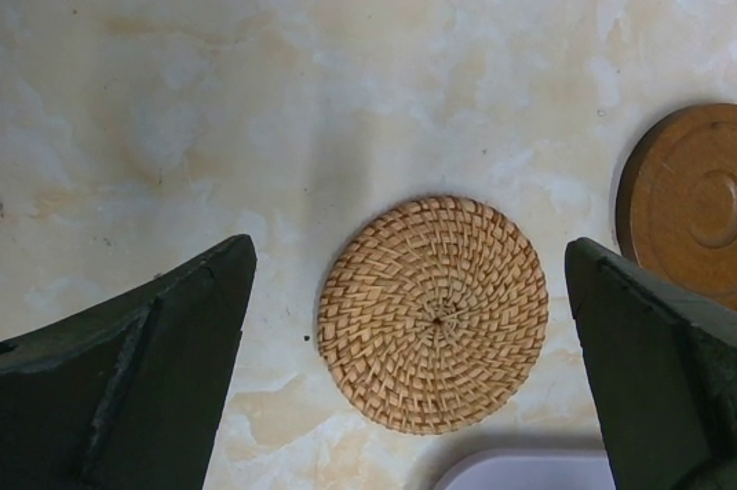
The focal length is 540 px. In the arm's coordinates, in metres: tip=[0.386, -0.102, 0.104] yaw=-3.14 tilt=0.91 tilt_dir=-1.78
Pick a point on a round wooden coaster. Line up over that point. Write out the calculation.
Round wooden coaster: pixel (710, 196)
Going straight down, the gripper lands at: (362, 230)
Error right in the image ≈ 0.178 m
Error up in the image ≈ 0.014 m
Image right, in the arm's axes = (cos(yaw), sin(yaw)) = (cos(-3.14), sin(-3.14)) = (-1.000, -0.002)
Image up, in the arm's axes = (-sin(yaw), cos(yaw)) = (0.002, -1.000)
Move = error right * image right + error up * image up = 0.178 * (-1.000, -0.002) + 0.014 * (0.002, -1.000) = (-0.178, -0.014) m
Target = tip + move = (0.386, -0.102) + (-0.178, -0.014) = (0.208, -0.116) m
Length of the move = sqrt((-0.178)^2 + (-0.014)^2) = 0.179 m
Lined up before the move (within 0.02 m)? 0.179 >= 0.02, so no
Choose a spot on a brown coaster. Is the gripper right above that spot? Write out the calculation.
Brown coaster: pixel (431, 322)
Going straight down, the gripper lands at: (362, 230)
Error right in the image ≈ 0.032 m
Error up in the image ≈ -0.041 m
Image right, in the arm's axes = (cos(yaw), sin(yaw)) = (cos(-3.14), sin(-3.14)) = (-1.000, -0.002)
Image up, in the arm's axes = (-sin(yaw), cos(yaw)) = (0.002, -1.000)
Move = error right * image right + error up * image up = 0.032 * (-1.000, -0.002) + (-0.041) * (0.002, -1.000) = (-0.032, 0.041) m
Target = tip + move = (0.386, -0.102) + (-0.032, 0.041) = (0.354, -0.061) m
Length of the move = sqrt((-0.032)^2 + 0.041^2) = 0.052 m
Lined up (within 0.02 m)? 0.052 >= 0.02, so no
